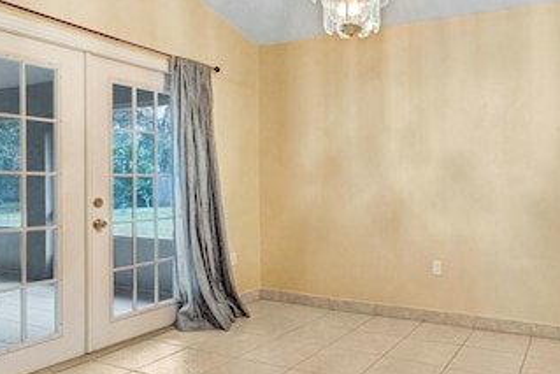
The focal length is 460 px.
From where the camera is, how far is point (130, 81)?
3.68 meters

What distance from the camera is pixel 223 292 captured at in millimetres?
4084

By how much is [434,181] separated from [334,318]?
1481 millimetres

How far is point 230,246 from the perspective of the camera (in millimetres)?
4477

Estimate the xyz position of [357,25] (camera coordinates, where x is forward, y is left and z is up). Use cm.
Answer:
(214, -38, 75)

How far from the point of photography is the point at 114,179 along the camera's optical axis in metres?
3.62

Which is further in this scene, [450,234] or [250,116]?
[250,116]

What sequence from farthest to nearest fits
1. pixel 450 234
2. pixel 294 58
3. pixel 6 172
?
pixel 294 58
pixel 450 234
pixel 6 172

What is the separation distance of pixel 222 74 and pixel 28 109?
1.69 metres

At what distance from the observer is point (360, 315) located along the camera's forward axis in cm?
410

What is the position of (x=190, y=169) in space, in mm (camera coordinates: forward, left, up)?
(3881, 667, 138)

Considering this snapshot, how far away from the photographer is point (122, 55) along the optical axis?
141 inches

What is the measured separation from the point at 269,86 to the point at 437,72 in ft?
5.67

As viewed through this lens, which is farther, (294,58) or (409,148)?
(294,58)

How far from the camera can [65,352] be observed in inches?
129

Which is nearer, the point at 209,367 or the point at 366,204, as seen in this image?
the point at 209,367

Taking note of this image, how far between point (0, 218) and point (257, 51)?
272cm

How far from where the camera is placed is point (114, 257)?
3.66 meters

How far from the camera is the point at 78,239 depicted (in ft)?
11.0

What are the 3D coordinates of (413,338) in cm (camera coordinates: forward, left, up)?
(343, -105, -116)

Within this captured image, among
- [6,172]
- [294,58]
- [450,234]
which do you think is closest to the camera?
[6,172]

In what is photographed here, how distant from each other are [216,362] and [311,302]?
4.76 feet

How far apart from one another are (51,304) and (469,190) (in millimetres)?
3050
